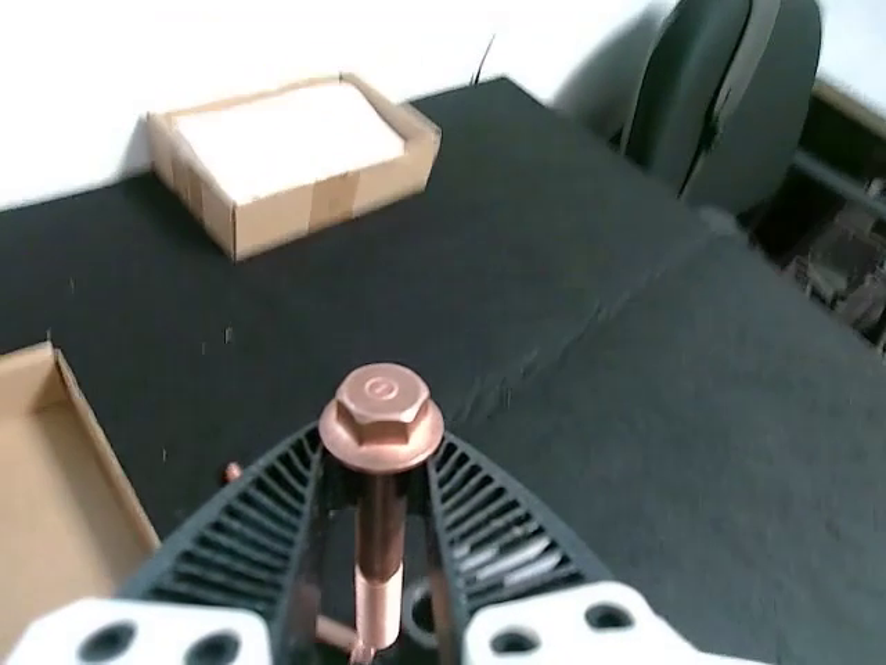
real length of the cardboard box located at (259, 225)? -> 8.5 inches end to end.
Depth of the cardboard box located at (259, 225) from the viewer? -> 17.5 inches, roughly.
